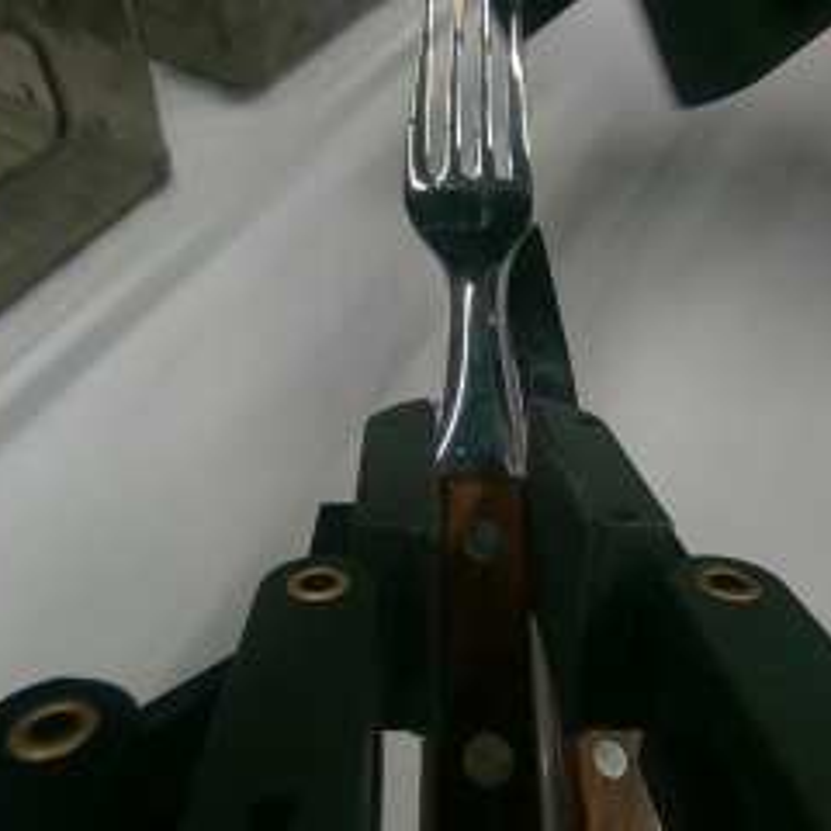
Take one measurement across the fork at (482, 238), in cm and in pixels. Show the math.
Physical size ≈ 1.6 cm
Edge pixels: (424, 238), (521, 238)
Apparent size = 521 − 424 = 97 px
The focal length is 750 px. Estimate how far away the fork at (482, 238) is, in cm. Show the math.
Depth = focal length × physical size / apparent size = 750 × 1.6 / 97 = 12.4 cm
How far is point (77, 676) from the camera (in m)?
0.142
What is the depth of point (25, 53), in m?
0.167
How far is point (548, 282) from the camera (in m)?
0.206
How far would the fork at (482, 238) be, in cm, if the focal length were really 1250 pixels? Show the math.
Depth = focal length × physical size / apparent size = 1250 × 1.6 / 97 = 20.6 cm
